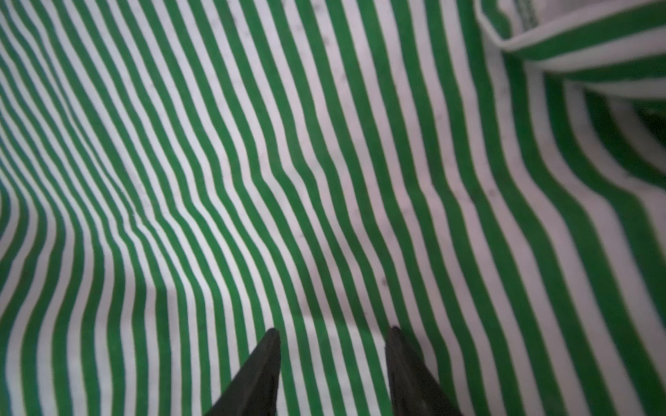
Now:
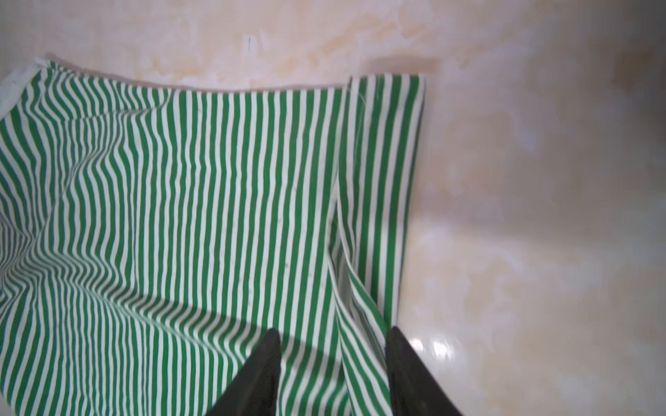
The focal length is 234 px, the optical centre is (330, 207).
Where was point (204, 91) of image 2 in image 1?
out of view
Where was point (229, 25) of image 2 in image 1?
out of view
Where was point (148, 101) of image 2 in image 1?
out of view
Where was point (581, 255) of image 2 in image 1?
out of view
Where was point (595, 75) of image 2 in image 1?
out of view
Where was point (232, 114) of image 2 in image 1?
out of view
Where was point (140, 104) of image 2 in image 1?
out of view
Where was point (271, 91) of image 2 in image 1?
out of view
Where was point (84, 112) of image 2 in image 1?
out of view
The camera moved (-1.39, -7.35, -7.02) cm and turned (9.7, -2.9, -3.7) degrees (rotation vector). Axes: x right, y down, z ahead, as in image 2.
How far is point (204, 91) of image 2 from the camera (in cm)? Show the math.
Match in image 1: out of view, so can't triangulate
Depth by eye ≈ 17.8 cm
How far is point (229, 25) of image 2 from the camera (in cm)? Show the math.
Match in image 1: out of view, so can't triangulate
Depth by eye ≈ 16.7 cm
